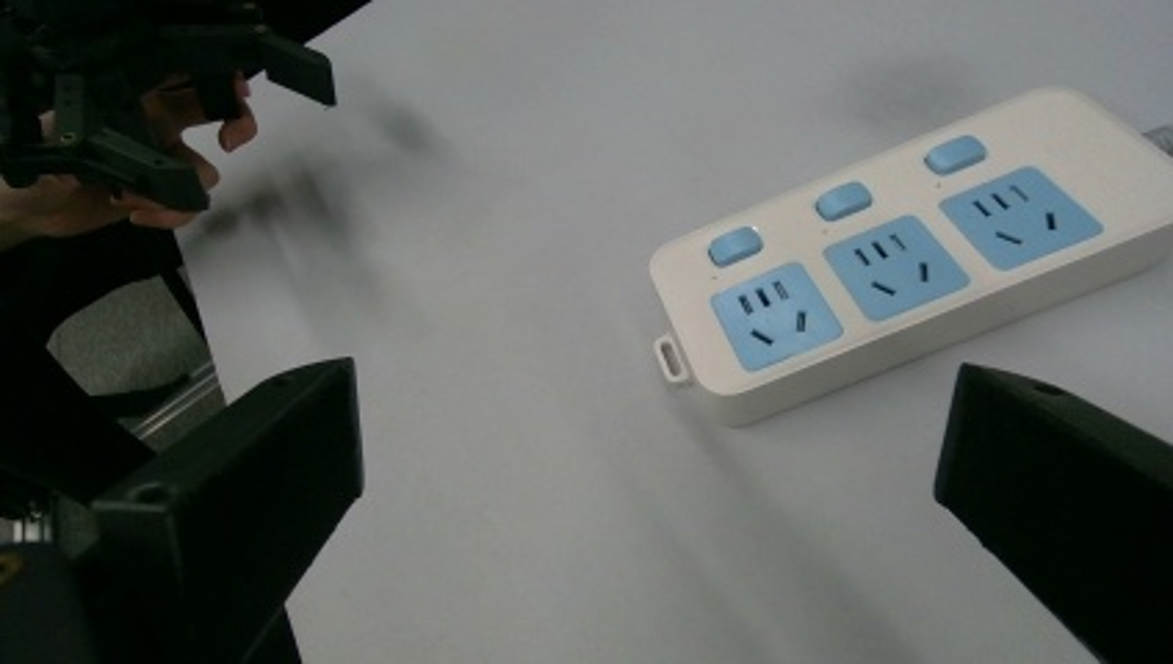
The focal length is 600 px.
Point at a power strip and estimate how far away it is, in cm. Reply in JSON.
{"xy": [1008, 214], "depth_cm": 19.3}
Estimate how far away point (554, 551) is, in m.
0.214
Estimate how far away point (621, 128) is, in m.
0.319
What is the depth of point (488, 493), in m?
0.234
